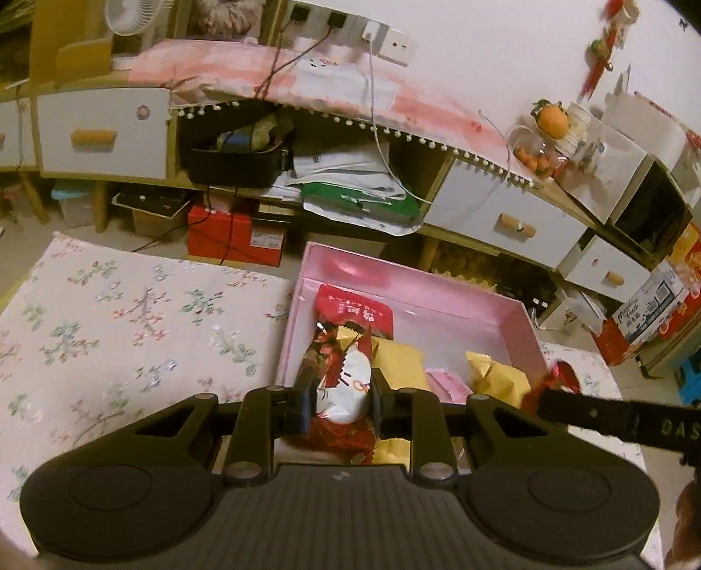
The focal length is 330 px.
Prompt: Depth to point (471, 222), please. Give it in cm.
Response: Depth: 68.6cm.

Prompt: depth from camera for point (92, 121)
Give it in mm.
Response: It's about 434mm away.

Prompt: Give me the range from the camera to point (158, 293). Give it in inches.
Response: The depth is 10.0in.

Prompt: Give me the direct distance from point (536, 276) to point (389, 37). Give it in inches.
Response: Somewhere around 31.3in.

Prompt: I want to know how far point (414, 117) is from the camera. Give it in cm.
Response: Looks like 53.9cm.

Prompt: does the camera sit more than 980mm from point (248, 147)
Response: nope

